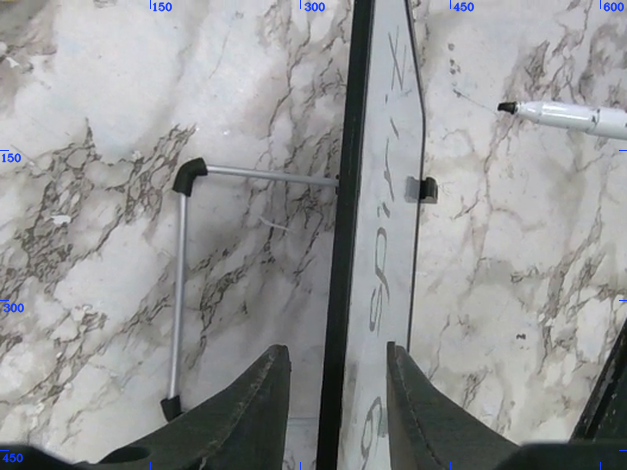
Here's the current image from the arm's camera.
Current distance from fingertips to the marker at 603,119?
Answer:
12.2 cm
